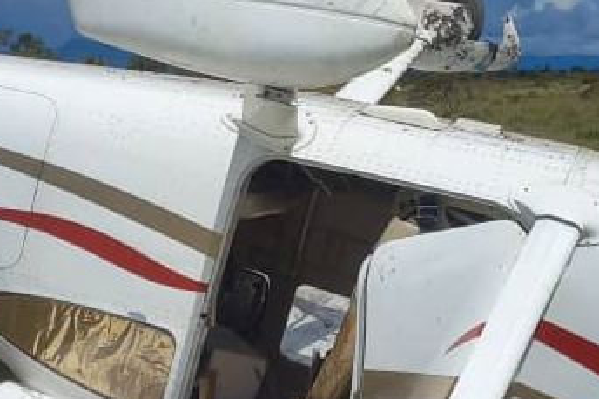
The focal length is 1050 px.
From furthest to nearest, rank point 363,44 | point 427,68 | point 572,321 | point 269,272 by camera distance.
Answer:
point 427,68
point 269,272
point 572,321
point 363,44

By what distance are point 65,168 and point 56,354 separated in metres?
0.84

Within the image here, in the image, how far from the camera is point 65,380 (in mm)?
4676

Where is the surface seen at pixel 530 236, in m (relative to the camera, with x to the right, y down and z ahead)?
(0.67, 0.11, 3.06)

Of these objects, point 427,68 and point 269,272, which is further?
point 427,68

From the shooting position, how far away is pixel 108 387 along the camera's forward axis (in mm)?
4560

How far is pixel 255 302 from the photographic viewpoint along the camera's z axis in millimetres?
5402

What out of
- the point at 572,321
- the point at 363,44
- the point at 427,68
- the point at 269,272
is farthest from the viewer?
the point at 427,68

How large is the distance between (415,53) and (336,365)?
271 centimetres

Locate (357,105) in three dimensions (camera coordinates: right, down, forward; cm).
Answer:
(27, -43, 484)

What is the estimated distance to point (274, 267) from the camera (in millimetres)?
5643

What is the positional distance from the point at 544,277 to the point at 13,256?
273cm

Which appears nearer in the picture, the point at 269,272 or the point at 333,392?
the point at 333,392

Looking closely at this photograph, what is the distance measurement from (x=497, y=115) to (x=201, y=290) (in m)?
22.8

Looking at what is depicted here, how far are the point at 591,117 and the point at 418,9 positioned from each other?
1984 centimetres

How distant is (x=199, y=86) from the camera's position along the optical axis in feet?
15.9

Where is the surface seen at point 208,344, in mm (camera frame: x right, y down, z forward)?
(-410, 647, 4661)

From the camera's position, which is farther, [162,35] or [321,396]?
[321,396]

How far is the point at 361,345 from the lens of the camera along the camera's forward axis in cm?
334

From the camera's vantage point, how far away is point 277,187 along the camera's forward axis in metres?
4.97

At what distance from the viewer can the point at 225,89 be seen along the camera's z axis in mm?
4781

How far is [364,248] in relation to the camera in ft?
18.0

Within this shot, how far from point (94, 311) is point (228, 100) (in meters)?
1.10
